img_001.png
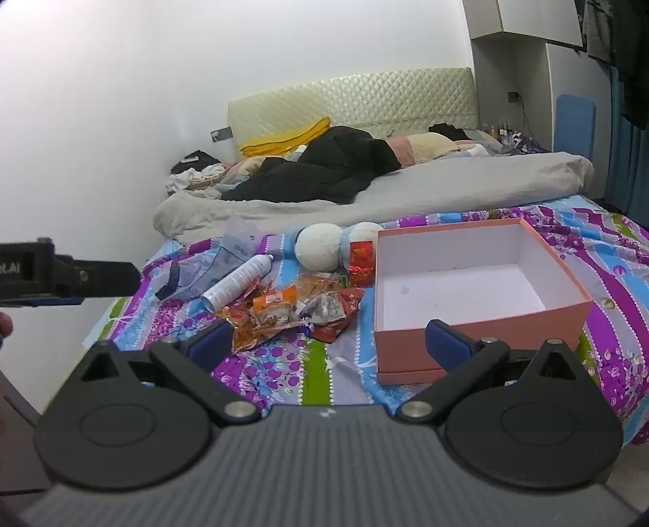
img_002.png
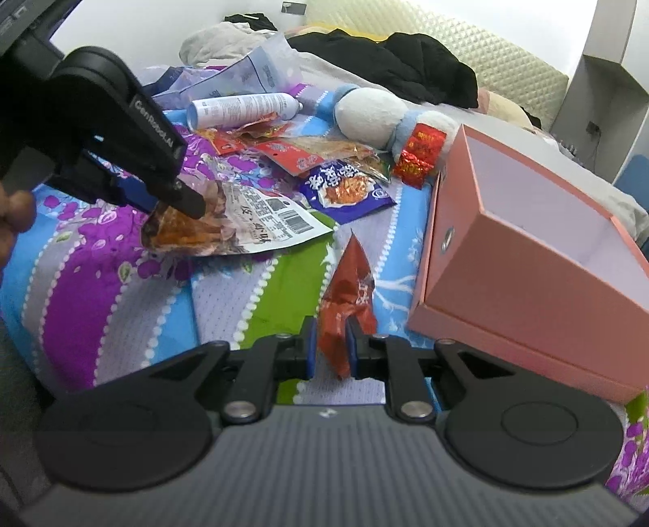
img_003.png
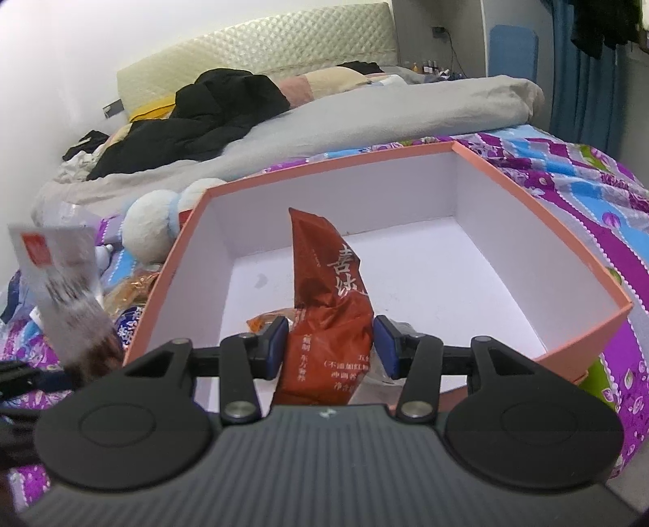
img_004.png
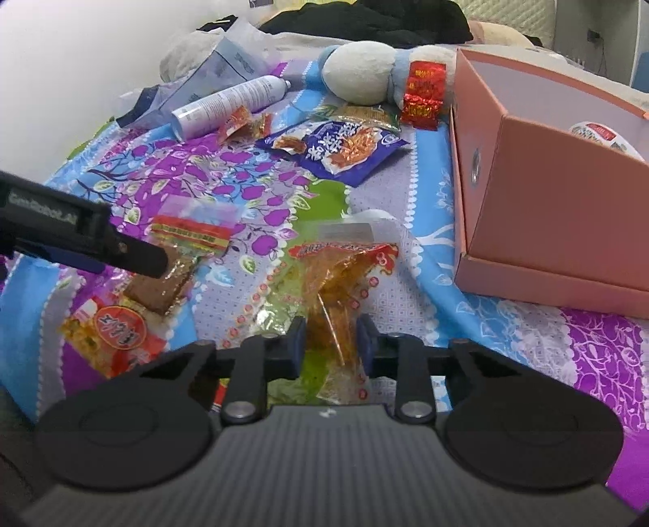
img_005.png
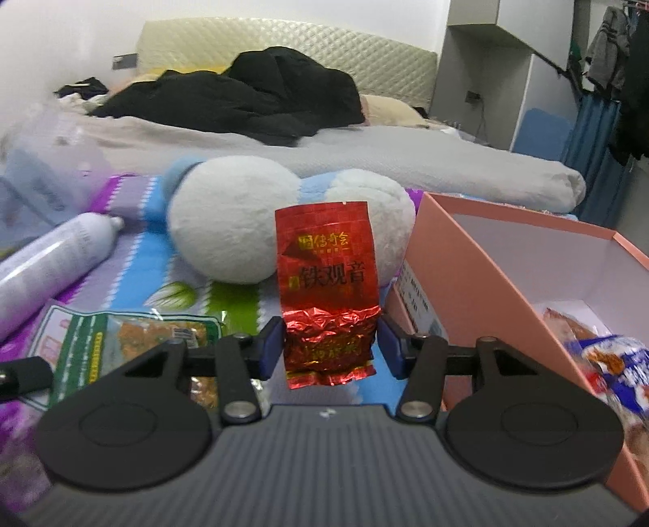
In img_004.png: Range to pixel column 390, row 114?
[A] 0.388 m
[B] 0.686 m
[A] 0.388 m
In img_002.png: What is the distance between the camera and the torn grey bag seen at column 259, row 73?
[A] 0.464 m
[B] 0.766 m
[A] 0.464 m
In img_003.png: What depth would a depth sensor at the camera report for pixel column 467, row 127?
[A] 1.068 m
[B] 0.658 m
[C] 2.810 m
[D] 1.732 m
[B] 0.658 m
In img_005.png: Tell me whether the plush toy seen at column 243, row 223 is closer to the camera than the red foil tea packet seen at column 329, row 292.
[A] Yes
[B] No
[B] No
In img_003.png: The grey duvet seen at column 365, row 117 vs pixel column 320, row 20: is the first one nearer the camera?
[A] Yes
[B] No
[A] Yes
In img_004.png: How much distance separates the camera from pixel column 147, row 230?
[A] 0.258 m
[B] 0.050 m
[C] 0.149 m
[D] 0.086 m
[A] 0.258 m
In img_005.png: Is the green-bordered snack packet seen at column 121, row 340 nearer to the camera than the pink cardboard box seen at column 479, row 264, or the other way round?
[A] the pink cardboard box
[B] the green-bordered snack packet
[A] the pink cardboard box
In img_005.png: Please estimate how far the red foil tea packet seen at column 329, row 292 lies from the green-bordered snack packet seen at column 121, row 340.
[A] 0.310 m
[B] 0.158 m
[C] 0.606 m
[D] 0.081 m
[B] 0.158 m
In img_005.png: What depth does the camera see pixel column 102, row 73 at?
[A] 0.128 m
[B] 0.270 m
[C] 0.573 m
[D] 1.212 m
[D] 1.212 m
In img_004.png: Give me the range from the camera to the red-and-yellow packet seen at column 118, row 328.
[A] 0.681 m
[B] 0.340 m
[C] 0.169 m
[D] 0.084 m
[C] 0.169 m
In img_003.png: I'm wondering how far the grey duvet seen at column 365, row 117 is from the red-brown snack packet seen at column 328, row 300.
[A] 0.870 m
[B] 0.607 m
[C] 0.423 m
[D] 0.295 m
[B] 0.607 m
